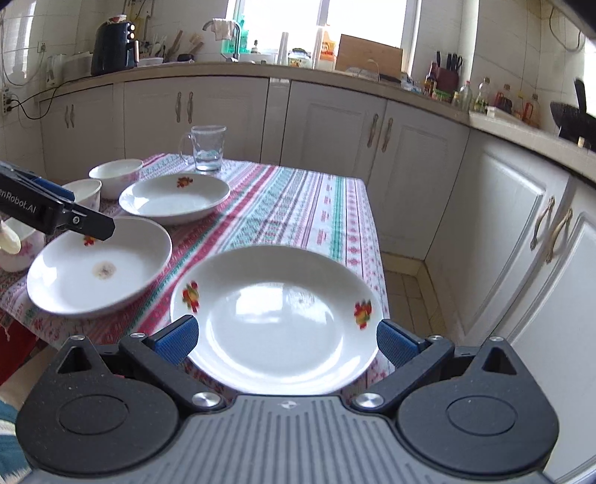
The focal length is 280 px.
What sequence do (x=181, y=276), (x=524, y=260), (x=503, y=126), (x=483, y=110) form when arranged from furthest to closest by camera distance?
(x=483, y=110) > (x=503, y=126) > (x=524, y=260) > (x=181, y=276)

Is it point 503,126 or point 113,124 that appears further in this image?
point 113,124

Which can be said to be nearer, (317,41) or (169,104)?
(169,104)

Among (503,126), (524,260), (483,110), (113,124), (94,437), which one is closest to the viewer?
(94,437)

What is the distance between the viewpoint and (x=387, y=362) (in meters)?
0.22

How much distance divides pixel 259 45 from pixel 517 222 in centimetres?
154.5

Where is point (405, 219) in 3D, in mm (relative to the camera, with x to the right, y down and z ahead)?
(509, -162, 1147)

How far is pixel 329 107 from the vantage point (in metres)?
0.95

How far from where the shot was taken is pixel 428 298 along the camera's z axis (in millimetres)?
1098

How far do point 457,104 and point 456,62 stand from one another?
0.965 ft

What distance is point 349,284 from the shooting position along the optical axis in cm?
27.0

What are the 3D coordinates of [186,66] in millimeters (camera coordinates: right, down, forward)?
(-431, -789, 892)

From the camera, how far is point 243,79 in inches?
36.74

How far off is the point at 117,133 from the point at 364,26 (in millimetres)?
1464

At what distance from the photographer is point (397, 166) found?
3.377 feet

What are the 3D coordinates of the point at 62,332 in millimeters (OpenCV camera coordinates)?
(-219, 73, 193)

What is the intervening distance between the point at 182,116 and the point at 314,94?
1.912 feet

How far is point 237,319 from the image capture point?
0.24 meters

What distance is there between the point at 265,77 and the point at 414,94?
0.57 meters

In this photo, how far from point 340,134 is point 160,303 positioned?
0.98m

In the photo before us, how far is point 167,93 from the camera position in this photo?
994 mm

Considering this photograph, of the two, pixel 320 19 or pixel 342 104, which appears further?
pixel 320 19

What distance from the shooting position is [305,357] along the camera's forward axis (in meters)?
0.22
